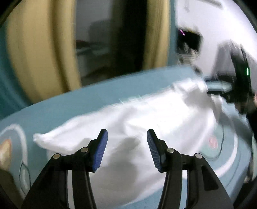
Can you tell how far the point at (168, 128) is from the camera?
around 8.2 inches
Calculate the distance from the point at (60, 84) to the point at (49, 133).
around 8.7 inches
Of the dark box @ (189, 41) and the teal bed cover @ (80, 103), which has the smaller depth?
the teal bed cover
